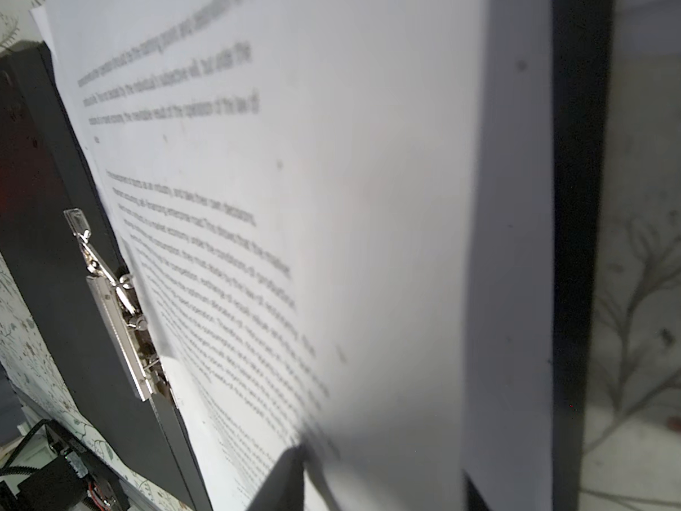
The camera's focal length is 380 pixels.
Query: The spot at column 680, row 105 — depth? [cm] A rough figure will do.
Result: 6 cm
Query: Is the spot at column 630, row 430 further away from the camera than the spot at column 141, row 196?
Result: nope
Query: Depth reading at the spot at column 593, row 131? [cm] A rough figure will do.
Result: 7 cm
Query: Which of the spot at column 136, row 292 and the spot at column 173, row 472 is the camera farther from?
Result: the spot at column 173, row 472
Query: Does the spot at column 550, row 287 lie beyond 10 cm of the camera?
Result: nope
